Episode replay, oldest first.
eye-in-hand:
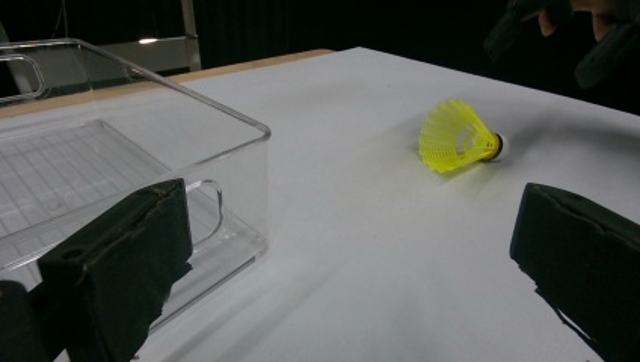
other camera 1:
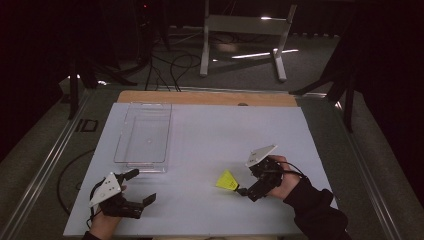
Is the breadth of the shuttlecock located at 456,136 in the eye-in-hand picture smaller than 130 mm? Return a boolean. True
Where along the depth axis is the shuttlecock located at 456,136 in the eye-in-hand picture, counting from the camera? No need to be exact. It's 293 mm away.
